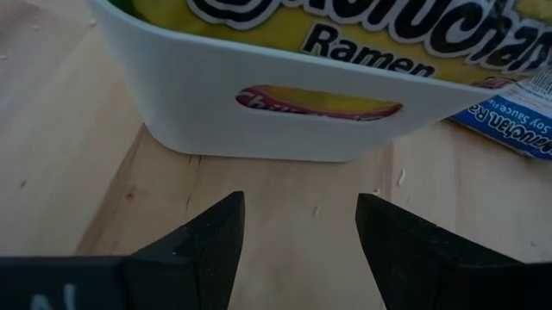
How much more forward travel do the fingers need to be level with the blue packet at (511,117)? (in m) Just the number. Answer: 0.093
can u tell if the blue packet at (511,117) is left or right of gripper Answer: right
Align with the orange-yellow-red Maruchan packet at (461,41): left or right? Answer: right
